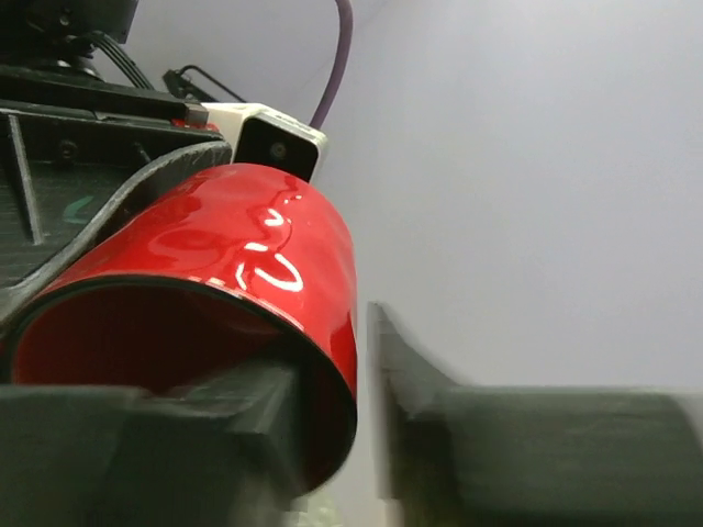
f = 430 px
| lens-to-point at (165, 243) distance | 10.4cm |
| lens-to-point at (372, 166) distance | 81.4cm |
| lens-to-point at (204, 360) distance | 15.2cm |
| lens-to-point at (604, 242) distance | 61.5cm |
